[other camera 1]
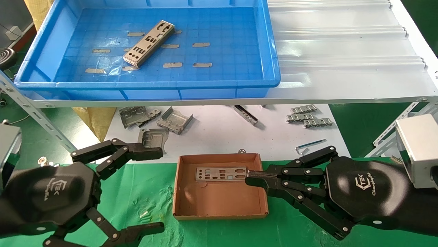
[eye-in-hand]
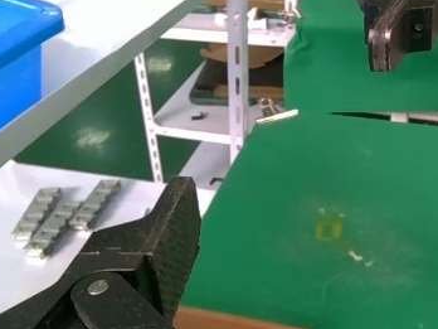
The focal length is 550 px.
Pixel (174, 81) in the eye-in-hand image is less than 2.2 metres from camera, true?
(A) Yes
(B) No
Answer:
B
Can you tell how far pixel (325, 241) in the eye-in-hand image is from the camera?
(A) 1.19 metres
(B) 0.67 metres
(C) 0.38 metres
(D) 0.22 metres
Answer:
B
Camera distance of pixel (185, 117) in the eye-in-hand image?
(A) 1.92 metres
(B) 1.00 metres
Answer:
A
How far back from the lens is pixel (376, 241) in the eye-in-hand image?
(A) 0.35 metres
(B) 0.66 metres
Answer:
B
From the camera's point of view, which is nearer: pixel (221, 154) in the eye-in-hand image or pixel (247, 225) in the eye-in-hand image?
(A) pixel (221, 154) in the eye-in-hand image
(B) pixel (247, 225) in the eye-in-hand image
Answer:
B
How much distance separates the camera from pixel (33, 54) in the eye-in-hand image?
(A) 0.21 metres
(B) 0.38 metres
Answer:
B
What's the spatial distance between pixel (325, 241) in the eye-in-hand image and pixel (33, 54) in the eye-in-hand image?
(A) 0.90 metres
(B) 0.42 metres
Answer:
B
